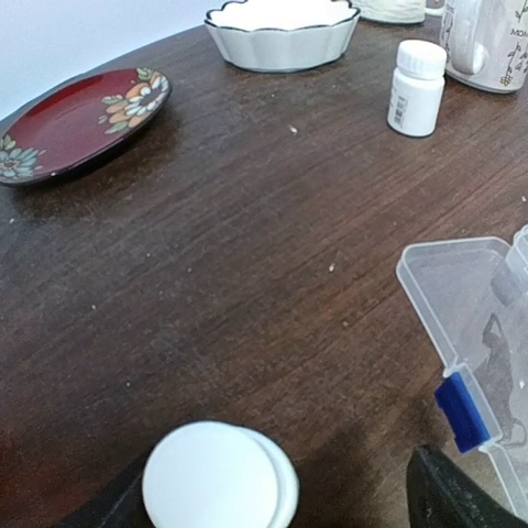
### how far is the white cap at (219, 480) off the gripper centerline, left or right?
left 0.015 m

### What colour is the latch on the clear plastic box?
Blue

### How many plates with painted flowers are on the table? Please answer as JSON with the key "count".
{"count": 1}

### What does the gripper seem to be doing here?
Gripping a white-capped object

